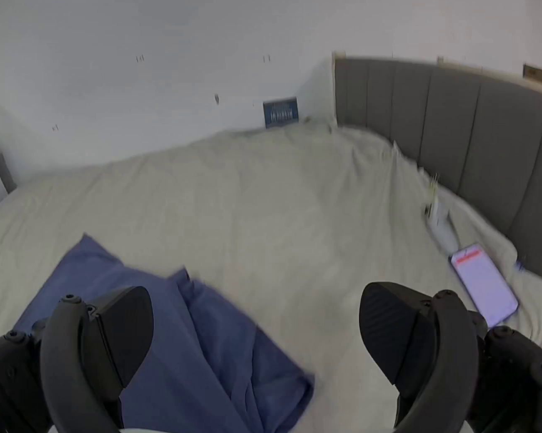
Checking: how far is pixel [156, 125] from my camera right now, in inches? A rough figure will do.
Roughly 41 inches
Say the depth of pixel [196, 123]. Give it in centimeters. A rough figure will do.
Roughly 108 centimeters
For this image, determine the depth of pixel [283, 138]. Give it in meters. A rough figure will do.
Roughly 0.91 meters
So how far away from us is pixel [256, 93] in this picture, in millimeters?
Roughly 1051 millimeters
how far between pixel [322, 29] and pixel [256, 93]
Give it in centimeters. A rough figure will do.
Roughly 49 centimeters
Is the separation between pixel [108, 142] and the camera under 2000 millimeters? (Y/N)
Y
